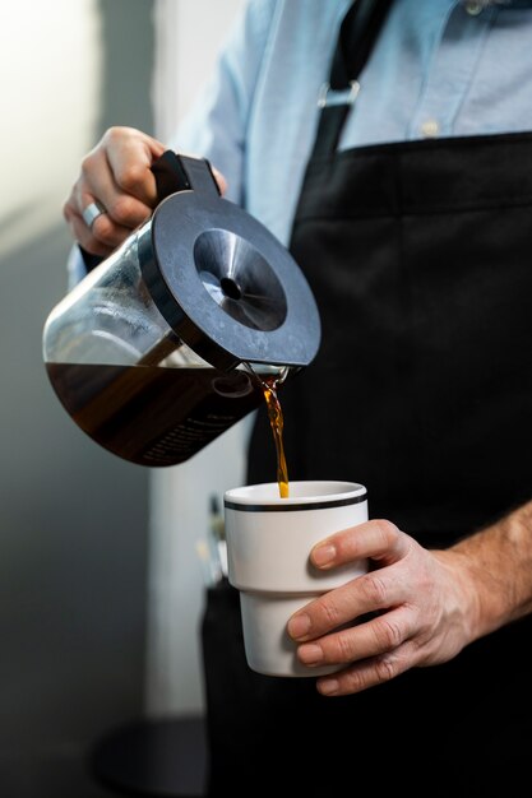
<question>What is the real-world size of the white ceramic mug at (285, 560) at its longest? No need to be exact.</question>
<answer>10 cm</answer>
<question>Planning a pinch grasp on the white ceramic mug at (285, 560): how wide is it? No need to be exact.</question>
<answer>7 cm</answer>
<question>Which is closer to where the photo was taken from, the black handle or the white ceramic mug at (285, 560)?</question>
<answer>The white ceramic mug</answer>
